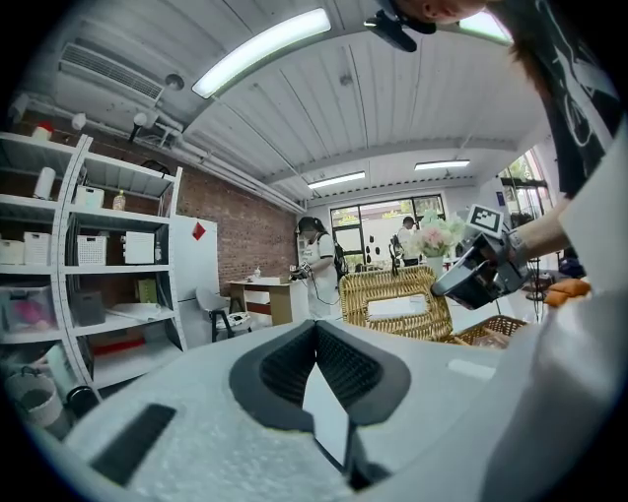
Prompt: How far into the scene is pixel [384, 198], counting from the camera in metres?
Response: 4.17

Prompt: Let me know the depth of pixel [338, 118]. Report lengths in metres.
Response: 1.68

Prompt: Need the closer of pixel [383, 166] and pixel [342, 154] to the camera.
Response: pixel [342, 154]

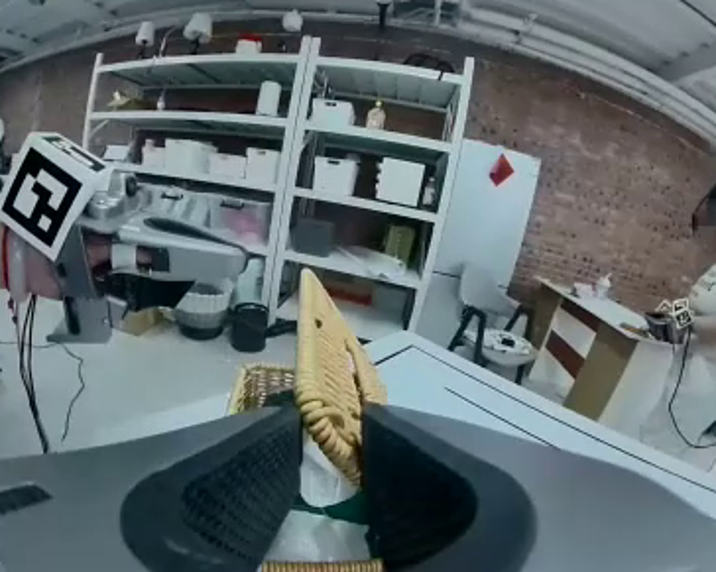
Prompt: How far into the scene is pixel [443, 183], counting from the camera in metres?
Response: 1.69

Prompt: Let me know the depth of pixel [378, 0]. Report lengths in metres.
Response: 1.44

Prompt: Need the closer of pixel [176, 85] and pixel [512, 201] to the camera.
Response: pixel [512, 201]

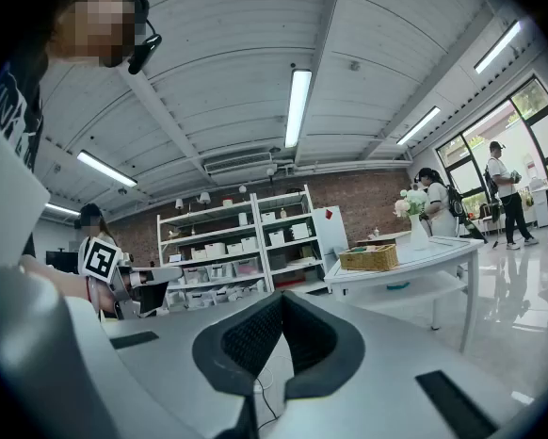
Prompt: How far into the scene is pixel [255, 122], counting from the camera in metres?
Response: 2.04

Prompt: Let me know the depth of the box seen at [368, 257]. Report lengths in metres.
Response: 0.58

Prompt: Need the closer of pixel [314, 284] and pixel [318, 203] to the camera.
Response: pixel [314, 284]

